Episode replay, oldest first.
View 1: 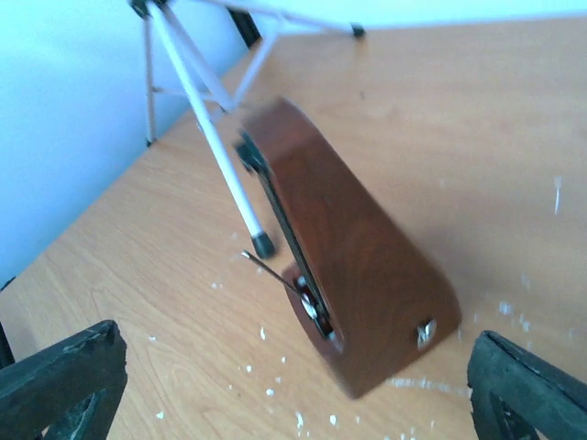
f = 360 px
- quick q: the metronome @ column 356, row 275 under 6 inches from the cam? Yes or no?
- No
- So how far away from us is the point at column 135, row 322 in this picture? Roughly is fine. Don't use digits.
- Sixteen inches
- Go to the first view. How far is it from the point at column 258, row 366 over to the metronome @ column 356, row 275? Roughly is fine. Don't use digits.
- Six inches
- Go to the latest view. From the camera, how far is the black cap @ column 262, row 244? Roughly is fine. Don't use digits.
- Fourteen inches
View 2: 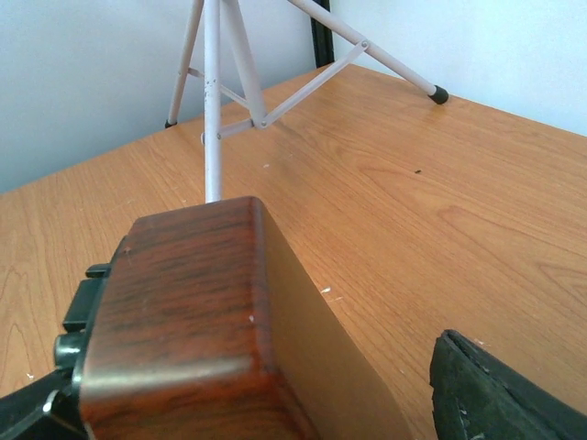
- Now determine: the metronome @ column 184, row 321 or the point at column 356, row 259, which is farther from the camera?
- The point at column 356, row 259
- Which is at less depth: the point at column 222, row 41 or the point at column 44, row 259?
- The point at column 44, row 259
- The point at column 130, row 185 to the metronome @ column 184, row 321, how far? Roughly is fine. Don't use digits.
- Eighteen inches
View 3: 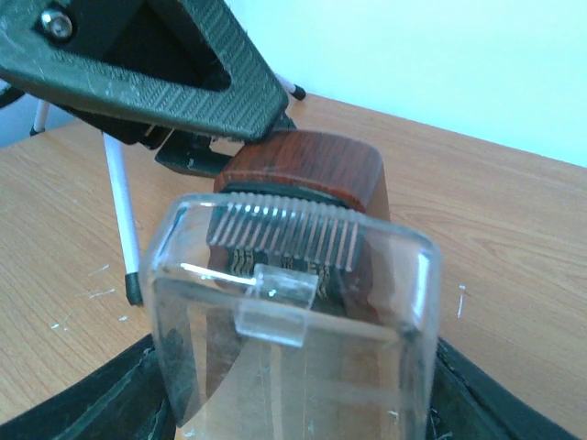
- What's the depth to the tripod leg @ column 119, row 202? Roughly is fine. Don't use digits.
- Twelve inches
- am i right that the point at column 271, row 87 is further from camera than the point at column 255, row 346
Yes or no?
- Yes
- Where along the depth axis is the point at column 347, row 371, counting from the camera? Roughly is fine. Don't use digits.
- Three inches
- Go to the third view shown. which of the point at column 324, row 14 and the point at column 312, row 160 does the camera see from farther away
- The point at column 324, row 14
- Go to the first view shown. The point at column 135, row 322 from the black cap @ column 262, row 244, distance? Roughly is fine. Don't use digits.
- Seven inches
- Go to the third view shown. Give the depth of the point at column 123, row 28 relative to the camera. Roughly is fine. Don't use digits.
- Four inches
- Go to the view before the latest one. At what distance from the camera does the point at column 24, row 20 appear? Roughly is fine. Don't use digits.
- Nineteen inches
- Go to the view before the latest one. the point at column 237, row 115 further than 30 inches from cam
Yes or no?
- No
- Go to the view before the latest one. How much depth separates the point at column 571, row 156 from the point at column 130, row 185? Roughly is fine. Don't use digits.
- Four inches
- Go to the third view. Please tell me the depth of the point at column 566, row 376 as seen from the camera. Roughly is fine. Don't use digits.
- Nine inches
